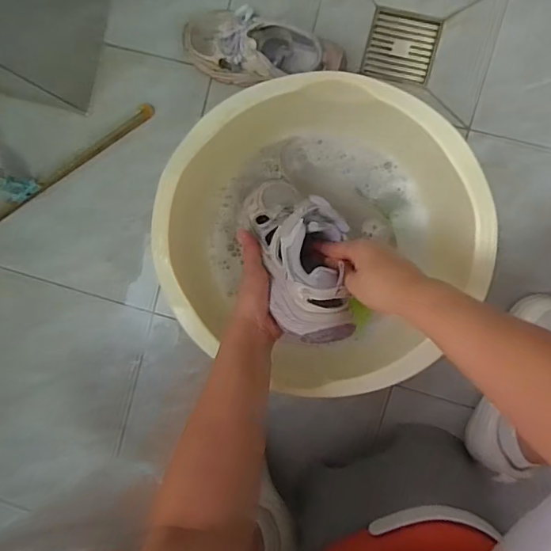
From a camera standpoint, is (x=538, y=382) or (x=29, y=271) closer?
(x=538, y=382)

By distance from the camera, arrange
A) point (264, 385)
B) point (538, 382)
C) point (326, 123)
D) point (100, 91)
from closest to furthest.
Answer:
point (538, 382) < point (264, 385) < point (326, 123) < point (100, 91)

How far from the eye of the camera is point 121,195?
0.808m

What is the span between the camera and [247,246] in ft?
1.833

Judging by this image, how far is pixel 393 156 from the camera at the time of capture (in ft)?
2.136

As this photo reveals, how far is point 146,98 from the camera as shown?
2.470 feet

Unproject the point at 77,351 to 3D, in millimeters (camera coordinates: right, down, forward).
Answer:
(-349, 135, 814)

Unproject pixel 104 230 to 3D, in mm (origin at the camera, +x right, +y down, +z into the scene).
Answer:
(-311, -81, 834)

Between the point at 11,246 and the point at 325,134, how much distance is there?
0.600 m

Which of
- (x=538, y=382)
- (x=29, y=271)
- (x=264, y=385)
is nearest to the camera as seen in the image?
(x=538, y=382)

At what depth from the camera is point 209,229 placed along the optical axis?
2.225 feet

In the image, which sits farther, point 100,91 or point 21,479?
point 21,479

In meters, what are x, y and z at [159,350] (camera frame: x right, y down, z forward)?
(-0.205, 0.132, 0.813)

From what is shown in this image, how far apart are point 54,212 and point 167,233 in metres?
0.345

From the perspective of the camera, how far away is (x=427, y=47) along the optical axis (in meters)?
0.705

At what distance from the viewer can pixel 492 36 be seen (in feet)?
2.205

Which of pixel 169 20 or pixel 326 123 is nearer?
pixel 326 123

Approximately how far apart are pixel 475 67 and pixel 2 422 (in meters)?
1.009

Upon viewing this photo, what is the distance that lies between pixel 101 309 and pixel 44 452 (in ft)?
0.985

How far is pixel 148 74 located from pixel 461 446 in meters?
0.757

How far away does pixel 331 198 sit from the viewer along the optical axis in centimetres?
67.6

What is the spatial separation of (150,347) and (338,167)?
1.454 feet

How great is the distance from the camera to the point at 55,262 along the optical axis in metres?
0.850
